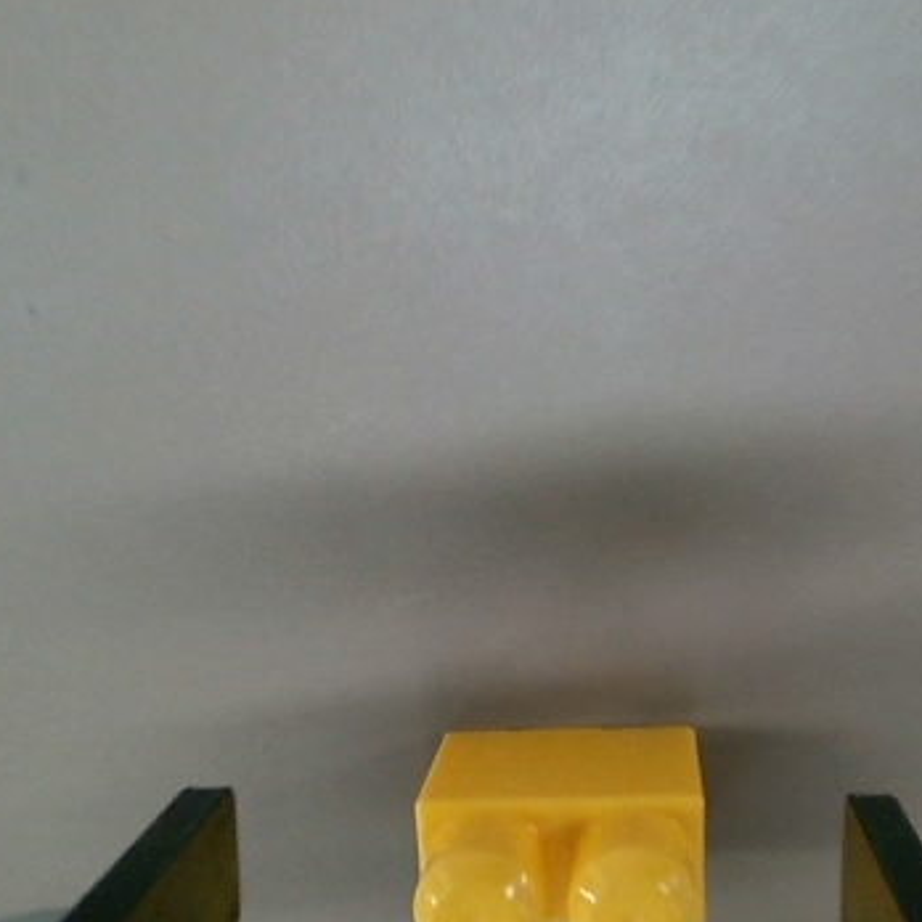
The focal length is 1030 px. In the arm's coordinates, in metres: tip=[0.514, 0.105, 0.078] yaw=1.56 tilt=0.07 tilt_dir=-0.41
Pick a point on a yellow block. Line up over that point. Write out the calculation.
Yellow block: pixel (552, 827)
Where the gripper would land: (578, 625)
Error right in the image ≈ -0.005 m
Error up in the image ≈ -0.031 m
Image right, in the arm's axes = (cos(yaw), sin(yaw)) = (cos(1.56), sin(1.56)) = (0.011, 1.000)
Image up, in the arm's axes = (-sin(yaw), cos(yaw)) = (-1.000, 0.011)
Move = error right × image right + error up × image up = -0.005 × (0.011, 1.000) + (-0.031) × (-1.000, 0.011) = (0.031, -0.005) m
Goal = tip + move = (0.514, 0.105) + (0.031, -0.005) = (0.545, 0.100) m
Distance to move = √(0.031² + (-0.005)²) = 0.031 m
Lined up to begin with (within 0.02 m)? 0.031 ≥ 0.02, so no
